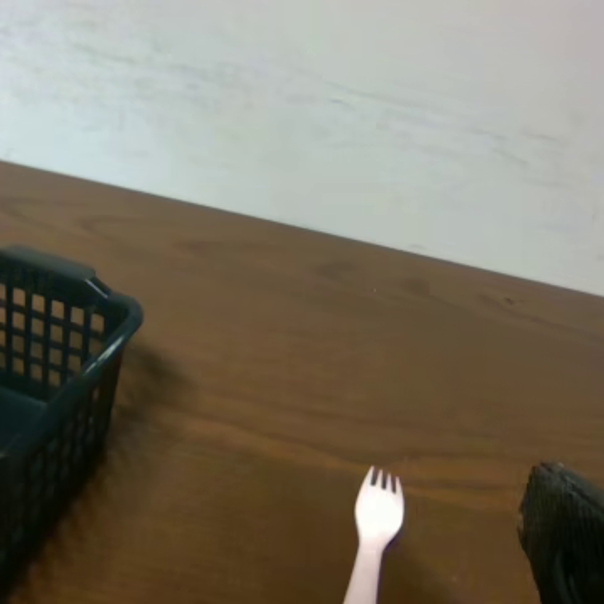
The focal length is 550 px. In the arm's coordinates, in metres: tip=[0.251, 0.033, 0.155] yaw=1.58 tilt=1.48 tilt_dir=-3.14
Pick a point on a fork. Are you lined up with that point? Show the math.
Fork: pixel (378, 502)
Going straight down, the gripper lands: below the picture
Offset right in the picture ≈ 0.081 m
Offset up in the picture ≈ 0.141 m
Picture right, in the arm's axes = (cos(yaw), sin(yaw)) = (cos(1.58), sin(1.58)) = (-0.009, 1.000)
Picture up, in the arm's axes = (-sin(yaw), cos(yaw)) = (-1.000, -0.009)
Move = offset right · picture right + offset up · picture up = 0.081 · (-0.009, 1.000) + 0.141 · (-1.000, -0.009) = (-0.142, 0.080) m
New position = tip + move = (0.251, 0.033) + (-0.142, 0.080) = (0.109, 0.113) m
Distance to move = √((-0.142)² + 0.080²) = 0.163 m
Lined up (within 0.02 m)? 0.163 ≥ 0.02, so no
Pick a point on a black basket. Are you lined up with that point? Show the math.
Black basket: pixel (51, 319)
Going straight down, the gripper lands: below the picture
Offset right in the picture ≈ -0.108 m
Offset up in the picture ≈ 0.187 m
Picture right, in the arm's axes = (cos(yaw), sin(yaw)) = (cos(1.58), sin(1.58)) = (-0.009, 1.000)
Picture up, in the arm's axes = (-sin(yaw), cos(yaw)) = (-1.000, -0.009)
Move = offset right · picture right + offset up · picture up = -0.108 · (-0.009, 1.000) + 0.187 · (-1.000, -0.009) = (-0.186, -0.110) m
New position = tip + move = (0.251, 0.033) + (-0.186, -0.110) = (0.065, -0.077) m
Distance to move = √((-0.186)² + (-0.110)²) = 0.216 m
Lined up (within 0.02 m)? 0.216 ≥ 0.02, so no
